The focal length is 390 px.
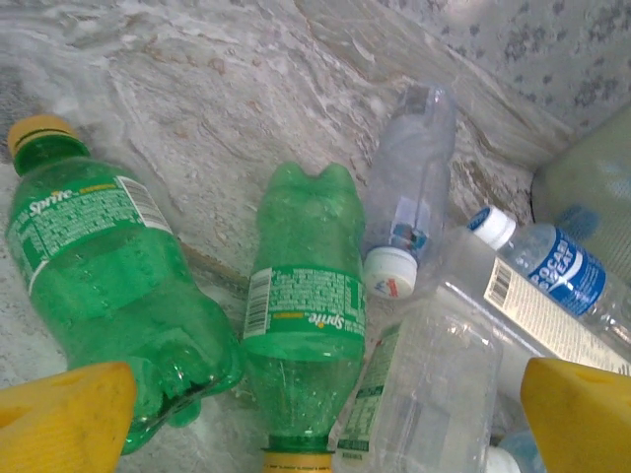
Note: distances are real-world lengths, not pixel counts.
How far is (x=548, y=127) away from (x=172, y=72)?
16.73 inches

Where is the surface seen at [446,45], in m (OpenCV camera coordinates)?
(0.147, -0.223, 0.448)

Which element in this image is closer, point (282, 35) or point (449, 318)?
point (449, 318)

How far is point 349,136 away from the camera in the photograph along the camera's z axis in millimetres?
314

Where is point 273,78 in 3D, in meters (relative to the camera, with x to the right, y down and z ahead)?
(-0.037, -0.127, 0.308)

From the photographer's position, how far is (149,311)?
0.138m

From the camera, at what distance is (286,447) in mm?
160

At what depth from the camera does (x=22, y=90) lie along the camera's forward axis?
0.725 ft

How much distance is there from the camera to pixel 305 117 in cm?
30.3

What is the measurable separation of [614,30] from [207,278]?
0.511 metres

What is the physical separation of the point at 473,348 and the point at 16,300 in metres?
0.225

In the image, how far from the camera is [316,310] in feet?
0.550

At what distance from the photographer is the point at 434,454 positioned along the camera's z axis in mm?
177

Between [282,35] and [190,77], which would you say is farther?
[282,35]

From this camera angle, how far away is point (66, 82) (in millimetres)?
234

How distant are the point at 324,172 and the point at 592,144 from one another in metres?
0.282

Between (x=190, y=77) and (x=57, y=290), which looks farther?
(x=190, y=77)

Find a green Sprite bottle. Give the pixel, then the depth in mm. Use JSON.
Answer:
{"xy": [301, 315], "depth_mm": 166}
